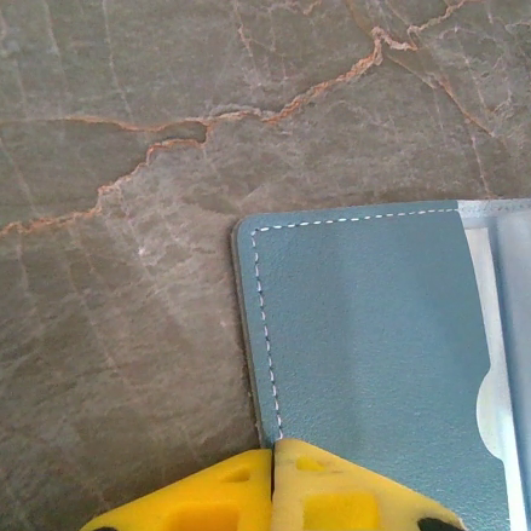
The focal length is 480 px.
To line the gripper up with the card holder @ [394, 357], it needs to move 26 millimetres right.
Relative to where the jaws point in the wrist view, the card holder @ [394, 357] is 11 millimetres up.
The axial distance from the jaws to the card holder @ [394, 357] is 23 millimetres.
